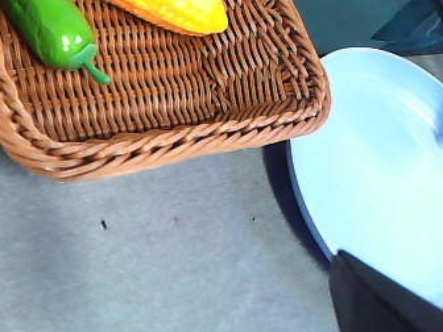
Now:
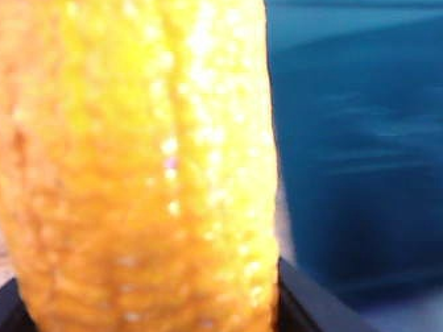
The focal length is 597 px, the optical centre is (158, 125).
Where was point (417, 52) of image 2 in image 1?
out of view
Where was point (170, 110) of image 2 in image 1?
out of view
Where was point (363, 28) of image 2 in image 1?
out of view
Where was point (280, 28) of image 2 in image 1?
out of view
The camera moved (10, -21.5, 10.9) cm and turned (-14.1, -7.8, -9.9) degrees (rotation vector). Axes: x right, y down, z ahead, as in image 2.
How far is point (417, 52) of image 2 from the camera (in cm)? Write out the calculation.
Match in image 1: out of view, so can't triangulate
Depth ≈ 33.0 cm
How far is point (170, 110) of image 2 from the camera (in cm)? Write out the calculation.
Match in image 1: out of view, so can't triangulate
Depth ≈ 7.5 cm
